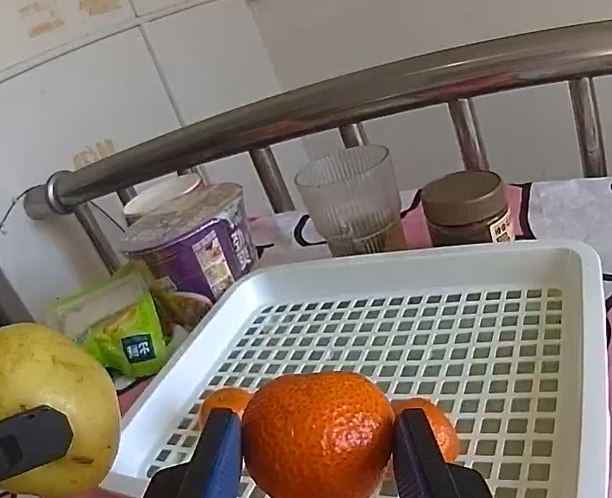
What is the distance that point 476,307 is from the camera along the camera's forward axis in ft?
1.221

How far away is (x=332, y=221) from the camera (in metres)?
0.449

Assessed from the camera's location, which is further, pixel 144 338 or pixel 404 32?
pixel 404 32

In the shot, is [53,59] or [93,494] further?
[53,59]

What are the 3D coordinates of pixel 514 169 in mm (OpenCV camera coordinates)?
(662, -260, 1598)

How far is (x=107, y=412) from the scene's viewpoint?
178mm

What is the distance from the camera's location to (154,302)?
0.507 metres

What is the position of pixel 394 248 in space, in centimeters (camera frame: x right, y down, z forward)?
(7.8, -0.1, 46.2)

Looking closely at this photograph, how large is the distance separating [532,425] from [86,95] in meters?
1.152

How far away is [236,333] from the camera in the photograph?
45.9cm

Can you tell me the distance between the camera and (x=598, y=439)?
0.684 feet

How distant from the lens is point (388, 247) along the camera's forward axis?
1.504 ft

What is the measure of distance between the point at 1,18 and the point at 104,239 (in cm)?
54.1

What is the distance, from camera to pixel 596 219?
0.431 metres

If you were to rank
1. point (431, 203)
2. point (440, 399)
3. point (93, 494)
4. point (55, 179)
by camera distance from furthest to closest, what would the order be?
1. point (55, 179)
2. point (431, 203)
3. point (93, 494)
4. point (440, 399)

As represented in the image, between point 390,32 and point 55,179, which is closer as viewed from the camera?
point 55,179

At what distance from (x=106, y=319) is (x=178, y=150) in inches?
13.74

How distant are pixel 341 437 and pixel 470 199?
32.5 cm

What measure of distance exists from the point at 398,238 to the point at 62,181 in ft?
2.295

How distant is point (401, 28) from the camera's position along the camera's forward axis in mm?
1543

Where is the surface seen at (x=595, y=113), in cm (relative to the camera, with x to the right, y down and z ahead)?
(32.0, -15.5, 51.6)

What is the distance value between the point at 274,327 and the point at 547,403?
0.242 m

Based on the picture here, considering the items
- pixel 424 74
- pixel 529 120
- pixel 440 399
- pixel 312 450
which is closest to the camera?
pixel 312 450
